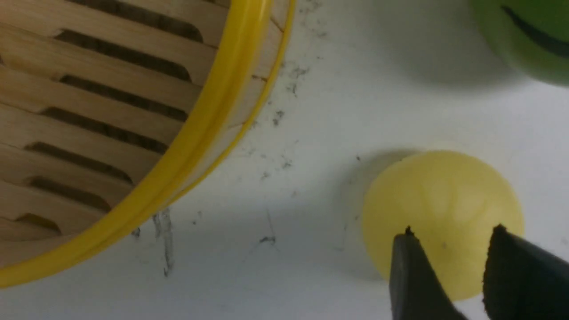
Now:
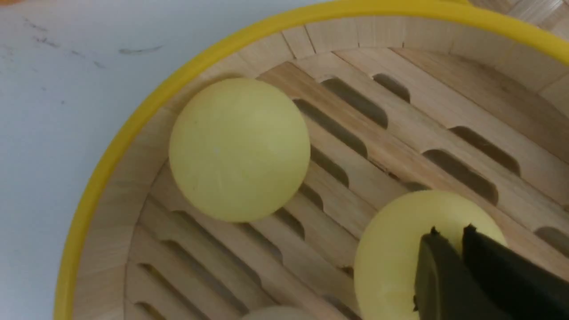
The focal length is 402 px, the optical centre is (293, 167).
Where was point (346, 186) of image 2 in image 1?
out of view
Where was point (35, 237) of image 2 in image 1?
out of view
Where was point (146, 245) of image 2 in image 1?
out of view
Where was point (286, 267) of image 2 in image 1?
out of view
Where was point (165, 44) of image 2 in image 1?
out of view
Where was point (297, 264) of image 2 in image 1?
out of view
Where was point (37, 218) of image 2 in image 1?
out of view
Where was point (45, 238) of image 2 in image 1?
out of view
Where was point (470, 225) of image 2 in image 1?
on the gripper
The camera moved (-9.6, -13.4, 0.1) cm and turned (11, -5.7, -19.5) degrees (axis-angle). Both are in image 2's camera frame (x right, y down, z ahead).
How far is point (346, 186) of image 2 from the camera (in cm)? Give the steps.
Match in image 1: out of view, so can't triangulate
Depth: about 16.6 cm
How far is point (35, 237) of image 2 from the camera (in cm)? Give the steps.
Match in image 1: out of view, so can't triangulate
Depth: about 23.1 cm
